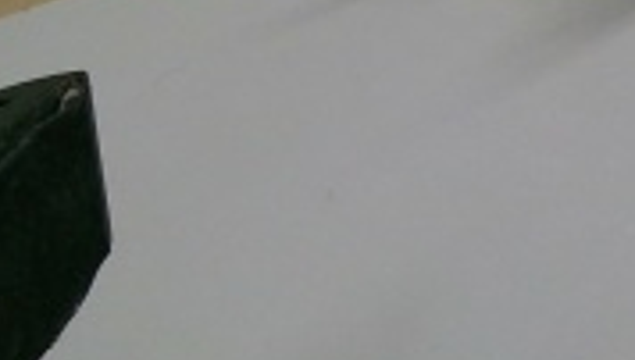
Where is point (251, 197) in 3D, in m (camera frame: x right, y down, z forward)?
(-0.020, 0.005, 0.257)

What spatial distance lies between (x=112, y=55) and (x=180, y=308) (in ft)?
0.530

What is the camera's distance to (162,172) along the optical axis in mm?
275

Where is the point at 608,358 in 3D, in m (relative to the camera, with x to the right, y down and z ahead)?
(0.071, 0.044, 0.186)

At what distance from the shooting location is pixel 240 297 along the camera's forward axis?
224 mm

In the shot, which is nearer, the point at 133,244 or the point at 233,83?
the point at 133,244

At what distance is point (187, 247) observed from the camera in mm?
244

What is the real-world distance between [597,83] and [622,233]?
7.7 centimetres

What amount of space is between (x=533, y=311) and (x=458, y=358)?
24mm

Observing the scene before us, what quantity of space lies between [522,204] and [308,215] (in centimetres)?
6.6

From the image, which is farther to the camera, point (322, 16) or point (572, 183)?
point (322, 16)

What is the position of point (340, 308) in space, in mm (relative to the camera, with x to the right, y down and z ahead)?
(7, 34, 215)

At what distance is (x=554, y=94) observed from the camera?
27.1cm

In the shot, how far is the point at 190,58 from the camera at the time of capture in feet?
1.103

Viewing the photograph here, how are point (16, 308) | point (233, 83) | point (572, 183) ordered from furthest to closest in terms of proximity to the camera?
point (233, 83), point (572, 183), point (16, 308)

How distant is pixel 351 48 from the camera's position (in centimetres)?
32.0

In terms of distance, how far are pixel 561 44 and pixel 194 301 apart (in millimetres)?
172

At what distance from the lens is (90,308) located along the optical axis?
0.231 metres

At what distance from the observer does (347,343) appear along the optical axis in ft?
0.671

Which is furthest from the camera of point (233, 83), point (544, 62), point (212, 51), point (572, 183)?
point (212, 51)

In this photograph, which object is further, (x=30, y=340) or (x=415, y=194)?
(x=415, y=194)

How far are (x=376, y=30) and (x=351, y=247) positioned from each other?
130 mm

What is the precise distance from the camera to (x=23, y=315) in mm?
78
